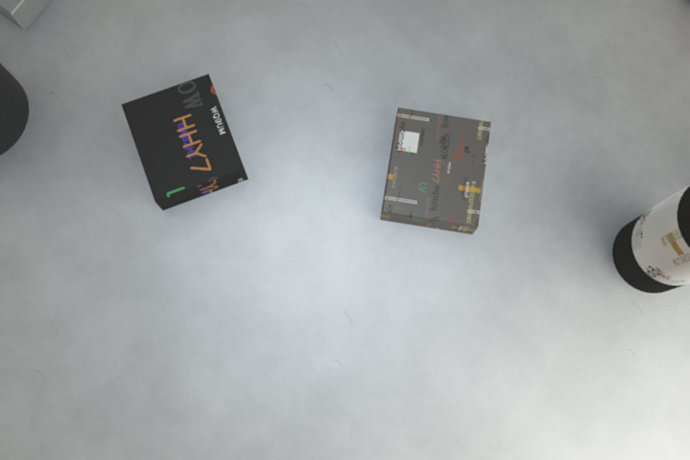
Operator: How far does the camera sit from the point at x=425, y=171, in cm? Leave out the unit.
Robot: 57.9
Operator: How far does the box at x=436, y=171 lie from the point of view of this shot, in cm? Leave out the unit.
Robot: 57.9
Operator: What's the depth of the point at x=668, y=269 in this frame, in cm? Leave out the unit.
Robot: 51.9
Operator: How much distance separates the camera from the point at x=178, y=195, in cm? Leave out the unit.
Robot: 57.5
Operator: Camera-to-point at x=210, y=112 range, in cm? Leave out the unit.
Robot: 58.5
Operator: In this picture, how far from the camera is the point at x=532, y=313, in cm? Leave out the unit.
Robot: 58.1
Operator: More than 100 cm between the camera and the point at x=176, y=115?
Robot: No.
